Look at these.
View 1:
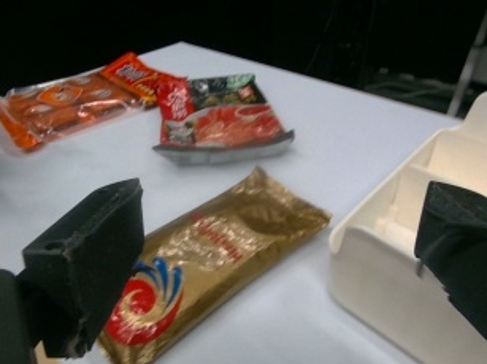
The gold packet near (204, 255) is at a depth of 25.2 cm.
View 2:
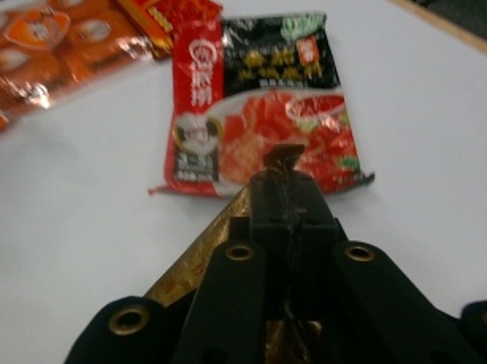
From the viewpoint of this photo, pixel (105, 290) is 23.3 cm away.
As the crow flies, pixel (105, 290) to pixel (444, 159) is 27.5 cm.
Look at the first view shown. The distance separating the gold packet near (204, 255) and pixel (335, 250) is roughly 9.4 cm.
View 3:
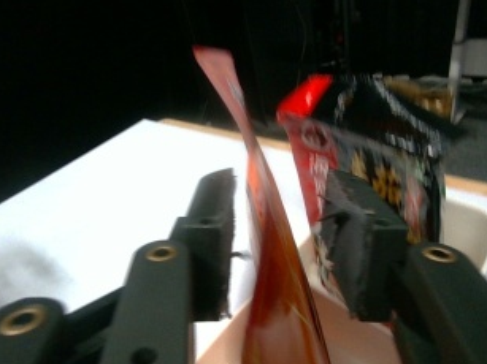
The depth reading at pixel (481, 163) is 139.0 cm.
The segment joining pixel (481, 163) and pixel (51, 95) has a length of 167.5 cm.
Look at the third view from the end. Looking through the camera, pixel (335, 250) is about 22.2 cm away.
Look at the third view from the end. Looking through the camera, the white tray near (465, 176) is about 31.7 cm away.
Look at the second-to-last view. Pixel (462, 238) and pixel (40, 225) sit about 30.8 cm from each other.
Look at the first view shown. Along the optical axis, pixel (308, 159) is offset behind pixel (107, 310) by 31.8 cm.
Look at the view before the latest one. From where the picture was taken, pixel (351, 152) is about 25.2 cm away.
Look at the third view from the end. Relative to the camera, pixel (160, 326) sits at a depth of 21.7 cm.
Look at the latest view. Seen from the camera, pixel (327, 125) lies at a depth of 19.4 cm.
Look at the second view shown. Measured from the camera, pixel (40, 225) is 25.8 cm away.
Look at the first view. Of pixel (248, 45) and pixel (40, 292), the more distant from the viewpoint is pixel (248, 45).
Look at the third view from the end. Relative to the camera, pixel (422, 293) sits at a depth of 17.3 cm.
